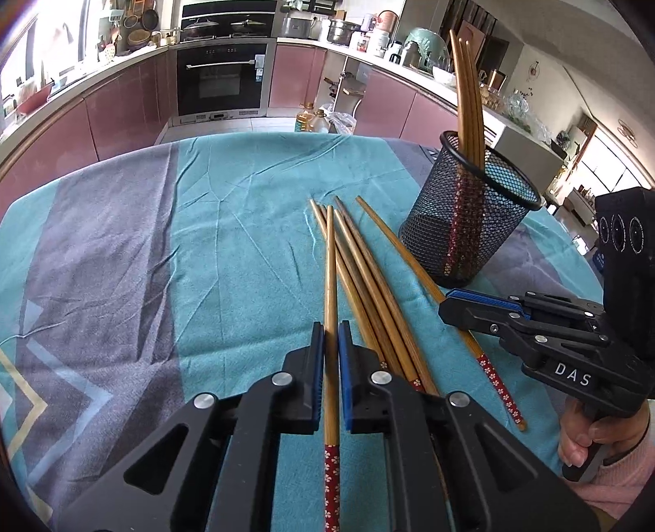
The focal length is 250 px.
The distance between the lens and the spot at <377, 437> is 11.0 cm.
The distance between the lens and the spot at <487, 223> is 13.6 cm.
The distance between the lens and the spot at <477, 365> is 14.5 cm.
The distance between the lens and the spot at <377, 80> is 96.5 cm.
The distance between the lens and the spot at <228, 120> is 182.7 cm.
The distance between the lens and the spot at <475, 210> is 13.5 cm.
